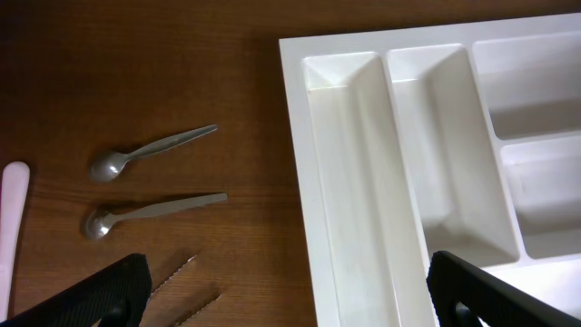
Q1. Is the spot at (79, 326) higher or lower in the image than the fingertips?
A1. lower

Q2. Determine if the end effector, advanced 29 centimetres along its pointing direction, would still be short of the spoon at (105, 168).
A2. no

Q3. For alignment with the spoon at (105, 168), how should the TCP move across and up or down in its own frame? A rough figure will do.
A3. 17 centimetres left and 5 centimetres down

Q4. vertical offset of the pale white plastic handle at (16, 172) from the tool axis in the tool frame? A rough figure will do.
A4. 5 centimetres down

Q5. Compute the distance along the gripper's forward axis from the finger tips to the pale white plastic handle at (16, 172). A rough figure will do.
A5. about 17 centimetres

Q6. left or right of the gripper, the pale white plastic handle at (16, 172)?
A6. left

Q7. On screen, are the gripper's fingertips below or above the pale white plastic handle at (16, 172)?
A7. below

